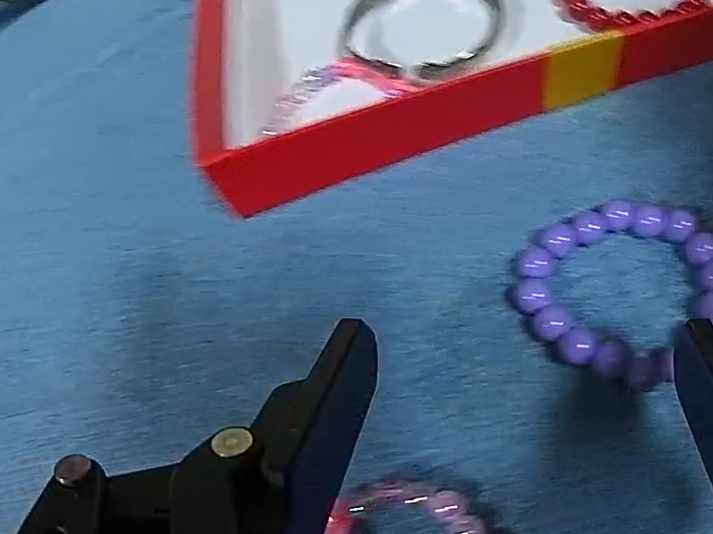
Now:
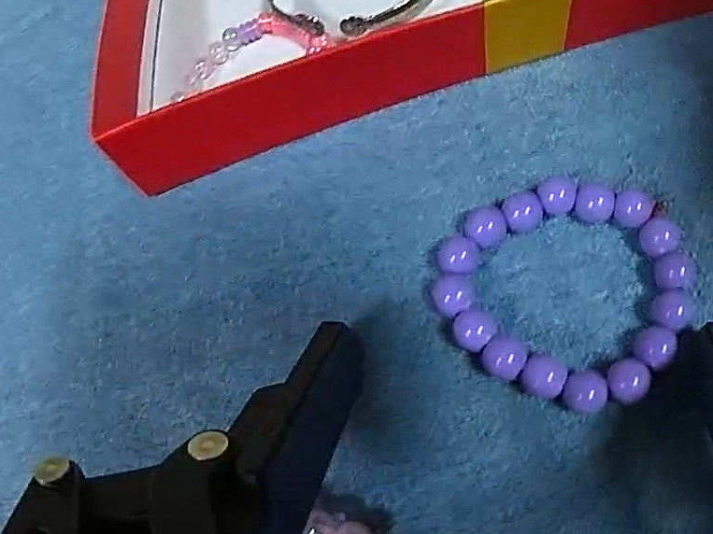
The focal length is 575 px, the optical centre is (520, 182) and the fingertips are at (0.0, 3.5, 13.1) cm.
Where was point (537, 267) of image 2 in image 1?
[600, 272]
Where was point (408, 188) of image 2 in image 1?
[487, 209]
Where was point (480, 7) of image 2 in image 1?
[541, 57]
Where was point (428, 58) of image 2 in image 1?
[496, 99]
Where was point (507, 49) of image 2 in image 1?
[563, 91]
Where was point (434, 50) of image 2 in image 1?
[501, 93]
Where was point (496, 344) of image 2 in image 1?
[570, 334]
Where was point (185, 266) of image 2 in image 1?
[281, 280]
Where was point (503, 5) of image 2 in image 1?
[560, 55]
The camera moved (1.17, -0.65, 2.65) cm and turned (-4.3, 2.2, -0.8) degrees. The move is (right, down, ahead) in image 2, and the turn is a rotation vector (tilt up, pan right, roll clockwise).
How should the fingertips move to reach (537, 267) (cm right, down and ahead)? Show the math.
Match in image 1: (600, 272)
Lens distortion: small
Without the rotation = (600, 272) rotated by (4.3, -2.2, 0.8) degrees = (576, 229)
Parallax in x = 576 - 537 = 39 px
Pixels from centre = 576 - 520 = 56 px
Depth = (focal length * move right - pixels from centre * move ahead) / parallax = (575 * 1.17 - 56 * 2.65) / 39 = (672.75 - 148.4) / 39 = 524.35 / 39 = 13.4 cm
Right of the camera = (x - centre x) * depth / focal length = (537 - 520) * 13.4 / 575 = 0.4 cm
Down from the camera = (y - centre y) * depth / focal length = (267 - 182) * 13.4 / 575 = 2.0 cm
Offset = (right, down, depth) - fingertips = (0.4, 2.0, 13.4) - (0.0, 3.5, 13.1) = (0.4, -1.5, 0.3) cm
Would closing now pinch that exact spot? maybe
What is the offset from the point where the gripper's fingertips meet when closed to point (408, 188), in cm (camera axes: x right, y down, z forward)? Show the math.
Match in image 1: (487, 209)
Lens distortion: small
Without the rotation = (487, 209) rotated by (4.3, -2.2, 0.8) degrees = (465, 165)
Parallax in x = 465 - 408 = 57 px
Pixels from centre = 465 - 520 = -55 px
Depth = (focal length * move right - pixels from centre * move ahead) / parallax = (575 * 1.17 - (-55) * 2.65) / 57 = (672.75 - (-145.75)) / 57 = 818.5 / 57 = 14.4 cm
Right of the camera = (x - centre x) * depth / focal length = (408 - 520) * 14.4 / 575 = -2.8 cm
Down from the camera = (y - centre y) * depth / focal length = (188 - 182) * 14.4 / 575 = 0.2 cm
Offset = (right, down, depth) - fingertips = (-2.8, 0.2, 14.4) - (0.0, 3.5, 13.1) = (-2.8, -3.3, 1.3) cm
Would closing now pinch that exact spot? no
